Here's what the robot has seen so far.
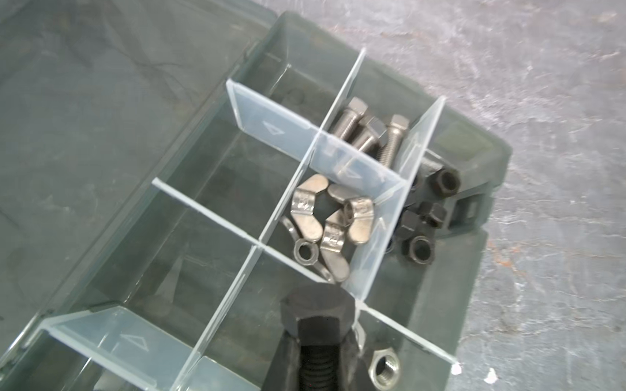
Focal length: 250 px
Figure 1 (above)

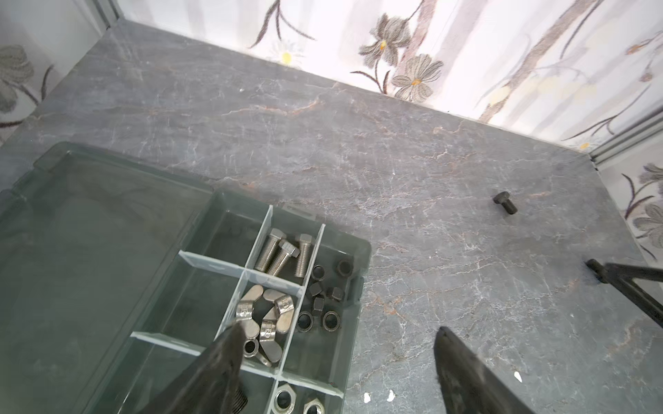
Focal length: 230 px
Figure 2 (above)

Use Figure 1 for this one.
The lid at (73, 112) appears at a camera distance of 0.191 metres.
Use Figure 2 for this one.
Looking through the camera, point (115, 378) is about 0.188 metres away.
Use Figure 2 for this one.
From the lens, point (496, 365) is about 0.314 metres away.
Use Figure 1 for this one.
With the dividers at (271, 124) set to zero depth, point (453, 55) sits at 0.091 metres.
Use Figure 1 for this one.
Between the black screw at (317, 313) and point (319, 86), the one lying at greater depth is point (319, 86).
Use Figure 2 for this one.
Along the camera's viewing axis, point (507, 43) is 0.455 metres out.
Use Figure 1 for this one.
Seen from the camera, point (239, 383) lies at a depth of 0.152 metres.
